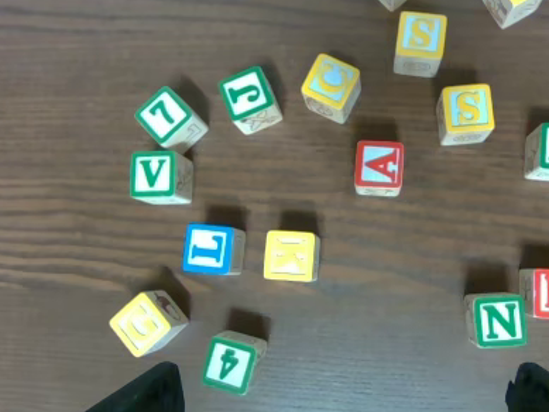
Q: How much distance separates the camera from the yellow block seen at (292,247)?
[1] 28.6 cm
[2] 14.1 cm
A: 1
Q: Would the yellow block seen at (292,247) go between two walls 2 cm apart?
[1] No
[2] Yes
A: 1
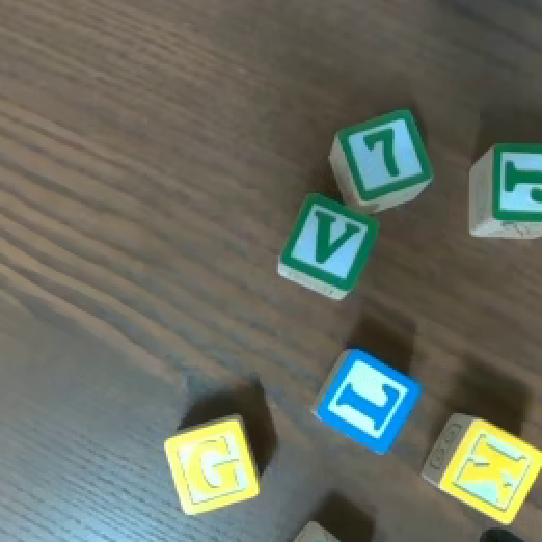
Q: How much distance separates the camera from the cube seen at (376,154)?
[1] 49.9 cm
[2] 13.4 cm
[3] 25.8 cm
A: 3
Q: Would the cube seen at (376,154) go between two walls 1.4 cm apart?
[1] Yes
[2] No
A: 2
